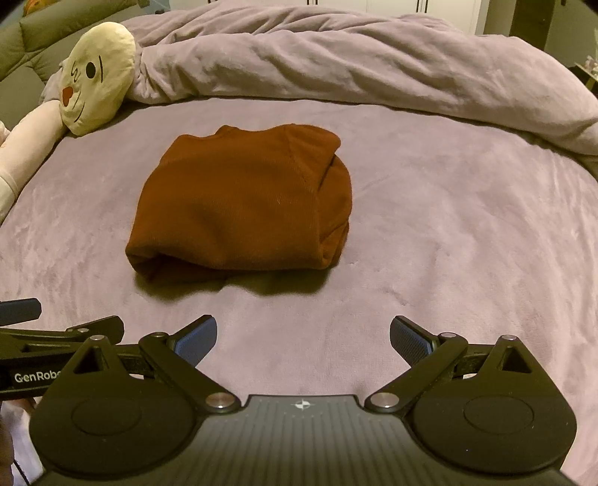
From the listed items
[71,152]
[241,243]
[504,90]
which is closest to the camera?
[241,243]

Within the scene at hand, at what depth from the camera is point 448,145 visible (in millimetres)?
389

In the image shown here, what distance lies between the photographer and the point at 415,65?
0.40 meters

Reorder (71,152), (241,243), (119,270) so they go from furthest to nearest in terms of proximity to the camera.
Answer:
1. (71,152)
2. (119,270)
3. (241,243)

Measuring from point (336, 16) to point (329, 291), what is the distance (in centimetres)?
63.1

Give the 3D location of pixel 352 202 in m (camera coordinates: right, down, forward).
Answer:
(0.056, -0.055, 0.306)

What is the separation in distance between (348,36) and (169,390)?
611 millimetres

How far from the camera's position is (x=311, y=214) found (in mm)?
258

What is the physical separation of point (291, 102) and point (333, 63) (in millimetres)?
112

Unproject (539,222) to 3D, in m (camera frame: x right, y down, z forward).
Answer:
(0.338, -0.042, 0.288)

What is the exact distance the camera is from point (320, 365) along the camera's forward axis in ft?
0.71

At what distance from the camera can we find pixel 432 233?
0.29m

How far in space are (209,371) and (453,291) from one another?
23.8 centimetres

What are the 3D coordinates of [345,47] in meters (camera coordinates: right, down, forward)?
(0.081, -0.392, 0.425)

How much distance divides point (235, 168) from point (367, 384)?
0.24m

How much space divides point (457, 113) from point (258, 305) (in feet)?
1.61

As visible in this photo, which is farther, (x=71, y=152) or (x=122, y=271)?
(x=71, y=152)

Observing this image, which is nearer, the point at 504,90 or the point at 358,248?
the point at 358,248

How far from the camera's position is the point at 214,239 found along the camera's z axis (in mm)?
247

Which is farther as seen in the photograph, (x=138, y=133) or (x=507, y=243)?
(x=138, y=133)

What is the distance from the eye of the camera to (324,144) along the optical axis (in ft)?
1.08

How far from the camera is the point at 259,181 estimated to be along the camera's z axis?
0.27 metres

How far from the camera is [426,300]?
0.24 meters
